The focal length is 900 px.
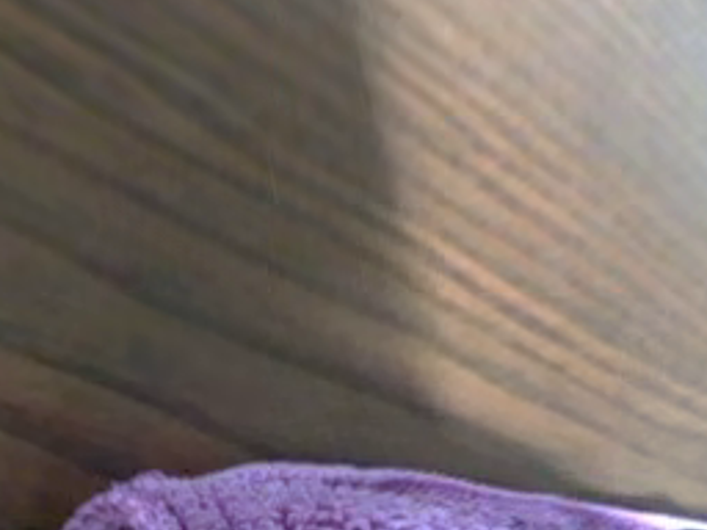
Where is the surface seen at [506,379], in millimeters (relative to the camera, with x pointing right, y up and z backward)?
(30, -23, -182)

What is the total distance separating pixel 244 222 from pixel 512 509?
3.17 inches

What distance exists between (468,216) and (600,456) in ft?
0.24

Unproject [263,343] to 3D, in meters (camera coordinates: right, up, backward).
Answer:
(-0.014, -0.012, -0.135)

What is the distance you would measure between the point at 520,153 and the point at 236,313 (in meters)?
0.08

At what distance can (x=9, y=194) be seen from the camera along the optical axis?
0.343ft

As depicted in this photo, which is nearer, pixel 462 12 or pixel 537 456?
pixel 462 12

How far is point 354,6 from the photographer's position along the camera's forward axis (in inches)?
5.83

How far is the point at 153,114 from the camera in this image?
12.0 centimetres

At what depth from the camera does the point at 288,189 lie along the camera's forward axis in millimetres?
138

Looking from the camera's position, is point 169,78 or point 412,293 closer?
point 169,78

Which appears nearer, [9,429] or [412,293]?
[9,429]

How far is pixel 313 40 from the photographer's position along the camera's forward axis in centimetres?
14.1

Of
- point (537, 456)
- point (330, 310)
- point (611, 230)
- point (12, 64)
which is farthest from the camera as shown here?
point (611, 230)

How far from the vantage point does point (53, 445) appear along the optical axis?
0.11 m

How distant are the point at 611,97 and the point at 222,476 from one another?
134mm

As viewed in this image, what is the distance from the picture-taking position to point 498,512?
16.5 cm

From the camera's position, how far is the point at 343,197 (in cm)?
14.7

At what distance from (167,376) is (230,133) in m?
0.04

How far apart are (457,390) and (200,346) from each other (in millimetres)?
61

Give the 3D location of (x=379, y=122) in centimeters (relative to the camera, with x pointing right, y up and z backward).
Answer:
(0.4, 2.4, -15.3)

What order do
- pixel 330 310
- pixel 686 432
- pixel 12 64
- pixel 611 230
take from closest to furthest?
pixel 12 64 → pixel 330 310 → pixel 611 230 → pixel 686 432

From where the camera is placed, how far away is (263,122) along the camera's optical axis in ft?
0.44
